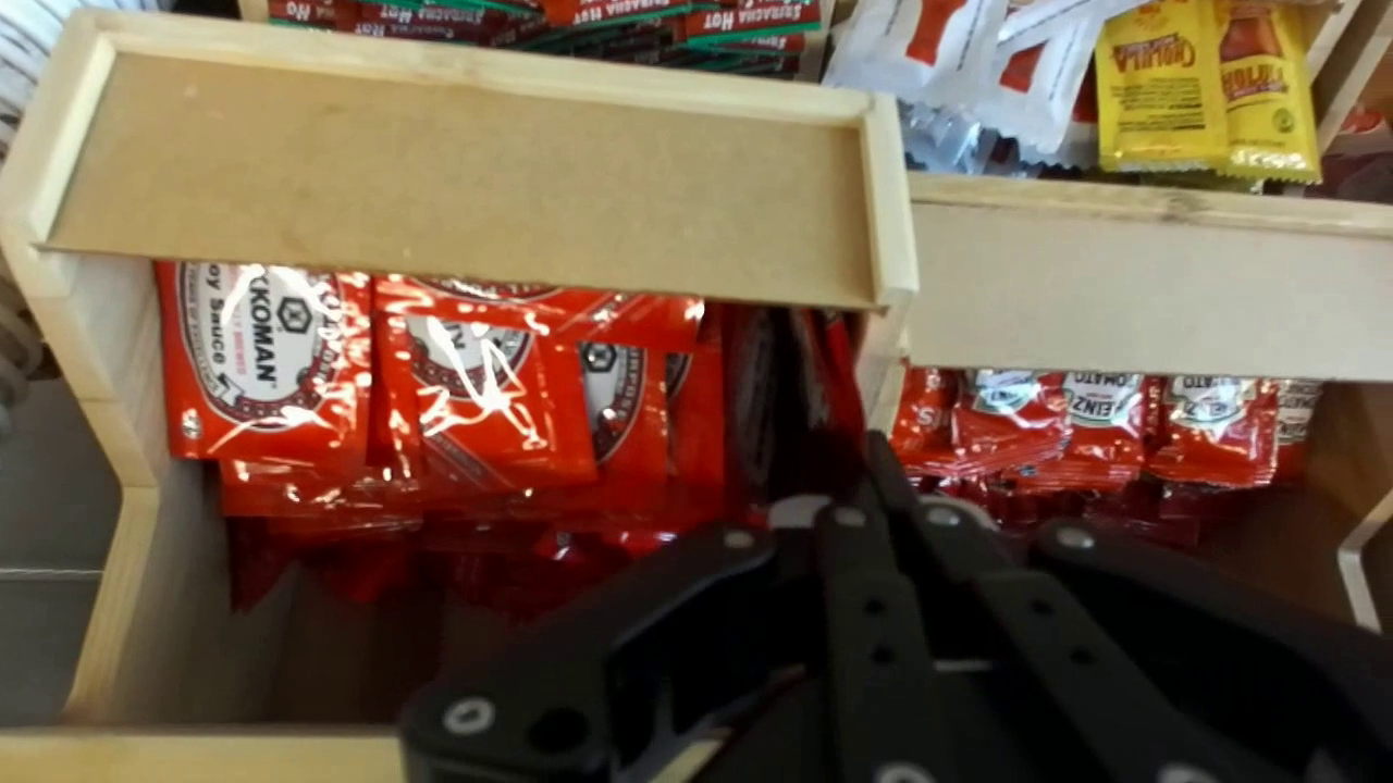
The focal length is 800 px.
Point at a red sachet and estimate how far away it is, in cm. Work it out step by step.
Location: (268, 338)
Edge pixels: (165, 361), (369, 365)
Apparent size = √((369 − 165)² + (365 − 361)²) = 204 px
True size ≈ 4.6 cm
Distance from the camera = focal length × true size / apparent size = 800 × 4.6 / 204 = 18.0 cm
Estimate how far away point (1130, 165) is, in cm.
24.8
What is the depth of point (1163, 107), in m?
0.251
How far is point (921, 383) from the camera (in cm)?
21.3
